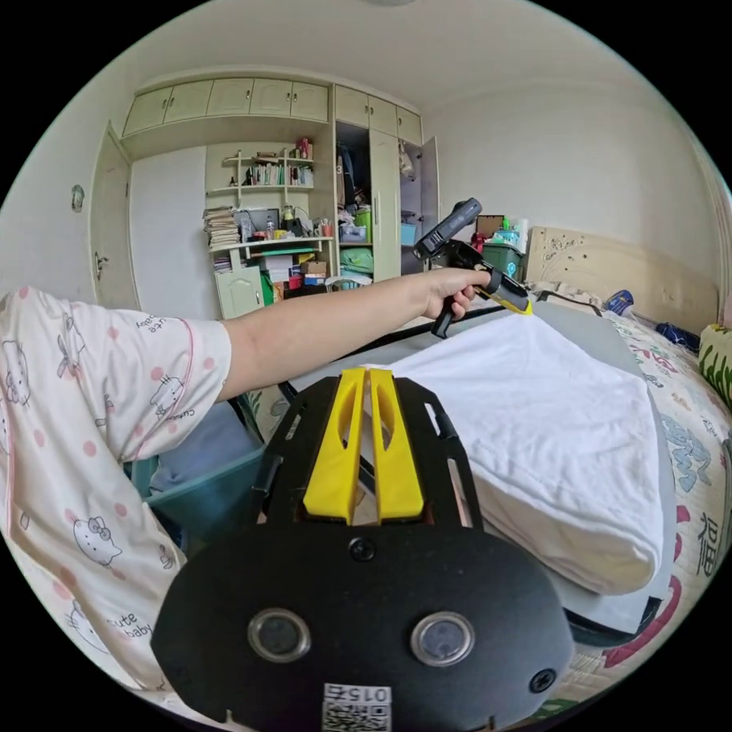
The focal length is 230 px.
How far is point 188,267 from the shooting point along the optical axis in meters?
2.047

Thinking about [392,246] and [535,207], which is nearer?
[535,207]

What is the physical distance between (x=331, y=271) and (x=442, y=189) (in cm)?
197.4

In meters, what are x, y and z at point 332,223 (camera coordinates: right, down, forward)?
(-0.376, -1.614, 2.281)

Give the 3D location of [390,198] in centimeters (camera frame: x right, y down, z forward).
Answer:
(31.5, -216.4, 248.9)

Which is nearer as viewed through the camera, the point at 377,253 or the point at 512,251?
the point at 512,251

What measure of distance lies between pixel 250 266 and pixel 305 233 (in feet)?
2.516

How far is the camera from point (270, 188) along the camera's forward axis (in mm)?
2112

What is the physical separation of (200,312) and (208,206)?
1.295 metres

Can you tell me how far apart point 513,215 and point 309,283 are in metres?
2.510

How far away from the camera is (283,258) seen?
2.378 meters

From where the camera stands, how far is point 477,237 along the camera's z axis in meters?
2.034

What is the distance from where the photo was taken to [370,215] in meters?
2.489

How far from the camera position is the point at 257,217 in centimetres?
211.9

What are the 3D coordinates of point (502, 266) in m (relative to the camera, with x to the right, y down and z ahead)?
(1.337, -0.983, 1.885)

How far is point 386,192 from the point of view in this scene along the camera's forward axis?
7.954 feet

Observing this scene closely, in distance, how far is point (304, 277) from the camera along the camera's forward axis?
244.8cm

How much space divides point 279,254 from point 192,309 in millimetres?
1273

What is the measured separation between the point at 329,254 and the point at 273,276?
69.3 centimetres

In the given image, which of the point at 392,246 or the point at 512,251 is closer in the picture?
the point at 512,251

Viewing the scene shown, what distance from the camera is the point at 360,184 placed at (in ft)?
7.831
